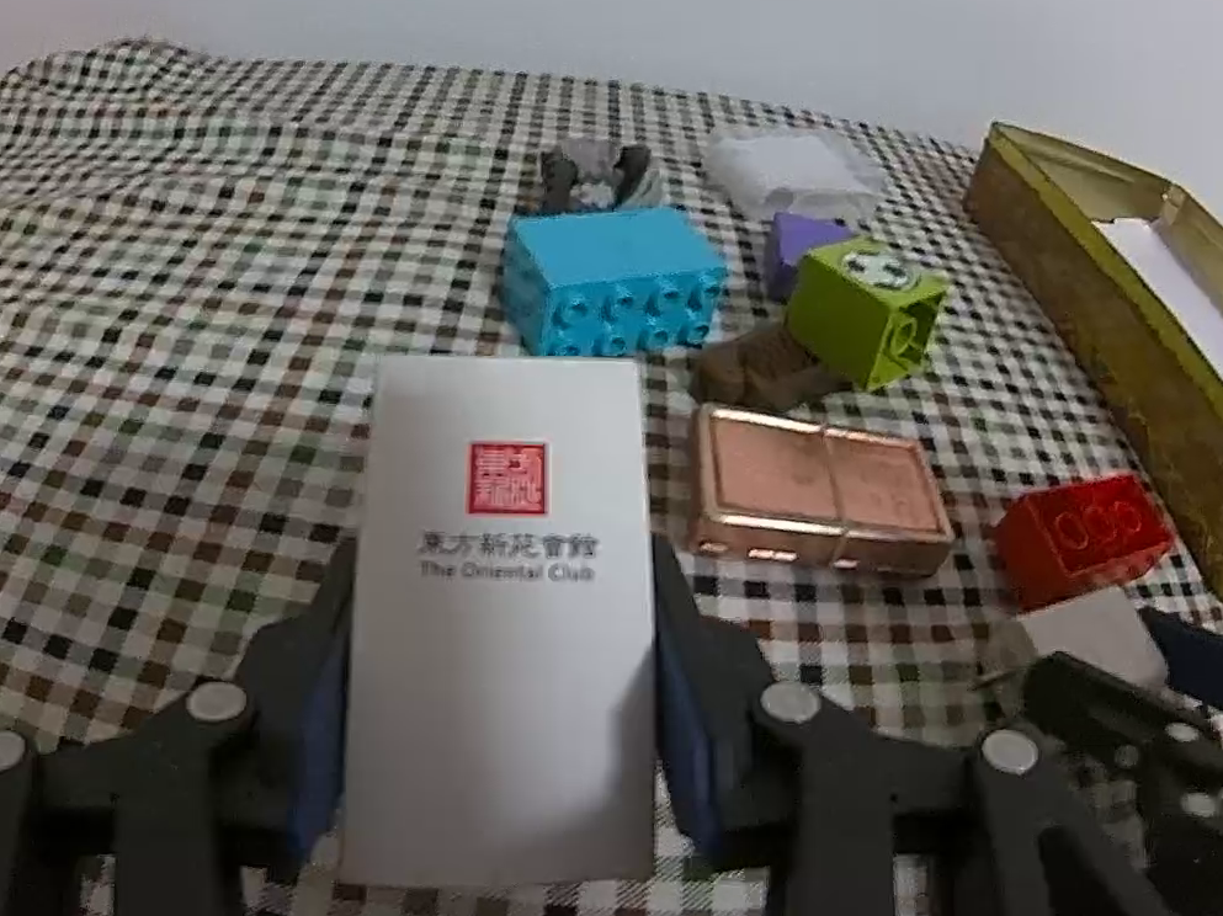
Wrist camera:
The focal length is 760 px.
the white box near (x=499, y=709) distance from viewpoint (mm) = 91
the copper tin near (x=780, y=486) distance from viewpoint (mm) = 181
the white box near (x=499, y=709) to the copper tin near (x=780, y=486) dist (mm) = 115
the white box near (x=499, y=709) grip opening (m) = 0.04
